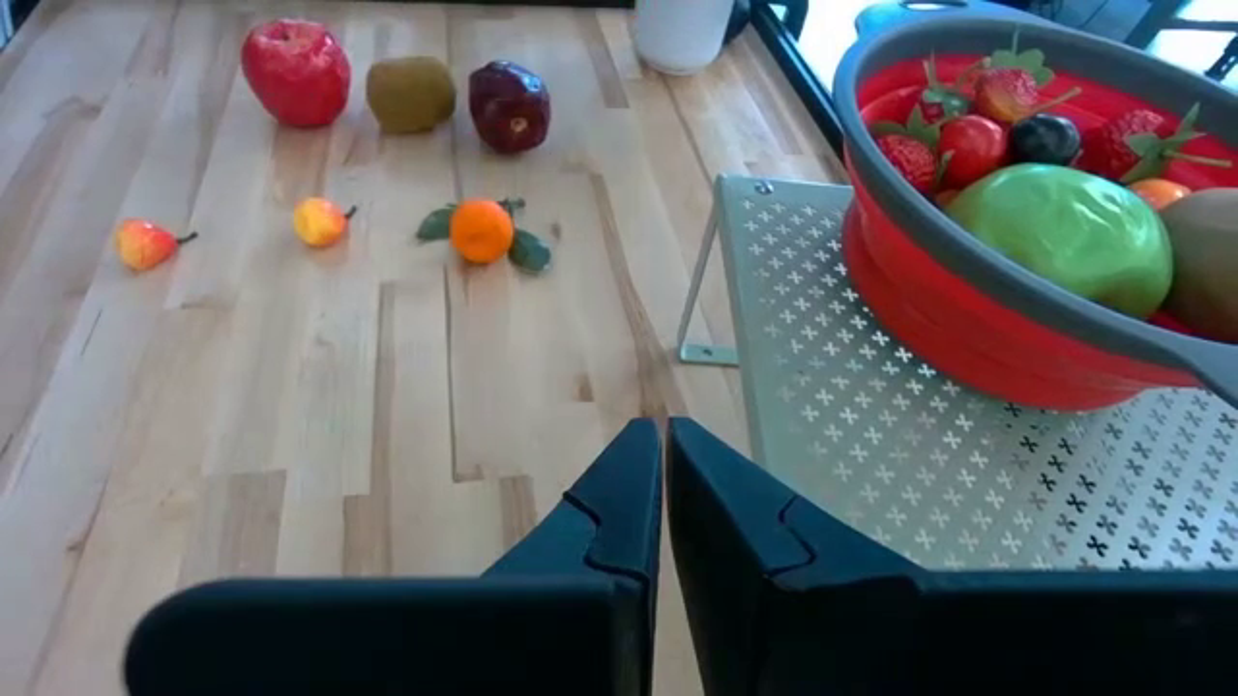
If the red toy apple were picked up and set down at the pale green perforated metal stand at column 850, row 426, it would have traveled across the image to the right.
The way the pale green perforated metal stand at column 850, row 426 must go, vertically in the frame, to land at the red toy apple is up.
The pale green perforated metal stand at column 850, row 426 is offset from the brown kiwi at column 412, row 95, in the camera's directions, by 9.6 inches right, 8.9 inches down and 10.1 inches back.
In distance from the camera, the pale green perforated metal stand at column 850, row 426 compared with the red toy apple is closer.
